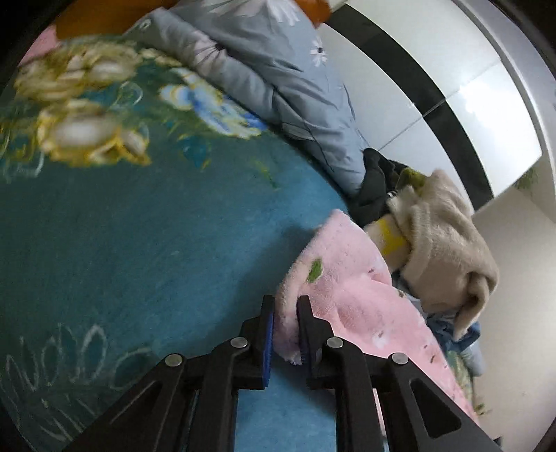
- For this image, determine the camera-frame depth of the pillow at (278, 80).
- Approximately 278 millimeters.
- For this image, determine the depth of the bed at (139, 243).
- Approximately 100 millimeters.
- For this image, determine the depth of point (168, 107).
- Approximately 177 millimeters.
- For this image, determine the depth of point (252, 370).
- Approximately 66 millimeters.
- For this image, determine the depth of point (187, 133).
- Approximately 176 millimeters.
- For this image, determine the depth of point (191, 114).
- Approximately 198 millimeters.
